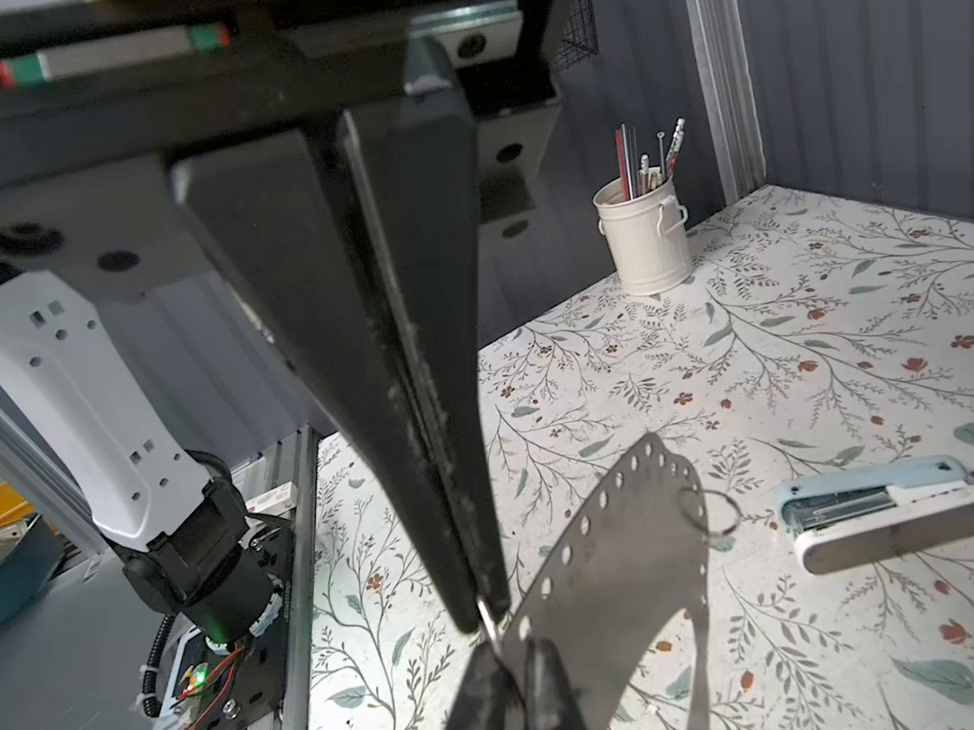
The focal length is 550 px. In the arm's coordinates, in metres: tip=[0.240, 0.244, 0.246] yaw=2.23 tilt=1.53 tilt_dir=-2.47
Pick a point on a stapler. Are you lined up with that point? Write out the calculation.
Stapler: at (882, 511)
Spot straight below the gripper: (510, 669)
Error right in the picture ≈ 0.151 m
Error up in the picture ≈ 0.175 m
Picture right, in the arm's axes = (cos(yaw), sin(yaw)) = (cos(2.23), sin(2.23)) = (-0.612, 0.790)
Picture up, in the arm's axes = (-sin(yaw), cos(yaw)) = (-0.790, -0.612)
Move = error right × picture right + error up × picture up = 0.151 × (-0.612, 0.790) + 0.175 × (-0.790, -0.612) = (-0.231, 0.012) m
New position = tip + move = (0.240, 0.244) + (-0.231, 0.012) = (0.009, 0.256) m
Distance to move = √((-0.231)² + 0.012²) = 0.231 m
Lined up (within 0.02 m)? 0.231 ≥ 0.02, so no
